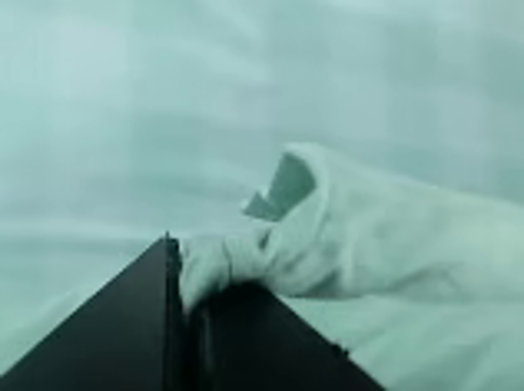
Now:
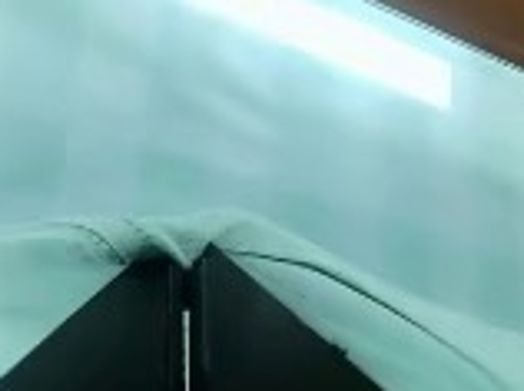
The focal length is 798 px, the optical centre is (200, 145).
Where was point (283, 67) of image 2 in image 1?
[297, 4]
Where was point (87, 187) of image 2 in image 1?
[102, 162]
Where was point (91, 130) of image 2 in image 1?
[99, 103]
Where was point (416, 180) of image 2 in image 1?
[448, 105]
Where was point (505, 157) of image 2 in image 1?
out of view
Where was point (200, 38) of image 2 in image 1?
out of view
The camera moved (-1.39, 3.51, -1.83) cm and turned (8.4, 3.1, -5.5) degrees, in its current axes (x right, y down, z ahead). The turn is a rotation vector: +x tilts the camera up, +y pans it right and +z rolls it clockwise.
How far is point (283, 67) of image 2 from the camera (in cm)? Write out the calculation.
Match in image 1: (297, 4)
Lens distortion: small
Without the rotation = (297, 4) rotated by (-8.4, -3.1, 5.5) degrees = (260, 130)
Parallax in y = 130 − 67 = 63 px
Pixels from centre = 130 − 145 = -15 px
Depth = (focal length × move down − pixels from centre × move ahead) ÷ parallax = (798 × 3.51 − (-15) × (-1.83)) ÷ 63 = (2800.98 − 27.45) ÷ 63 = 2773.53 ÷ 63 = 44.0 cm
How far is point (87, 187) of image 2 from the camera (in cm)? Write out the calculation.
Match in image 1: (102, 162)
Lens distortion: small
Without the rotation = (102, 162) rotated by (-8.4, -3.1, 5.5) degrees = (49, 269)
Parallax in y = 269 − 187 = 82 px
Pixels from centre = 269 − 145 = 124 px
Depth = (focal length × move down − pixels from centre × move ahead) ÷ parallax = (798 × 3.51 − 124 × (-1.83)) ÷ 82 = (2800.98 − (-226.92)) ÷ 82 = 3027.9 ÷ 82 = 36.9 cm
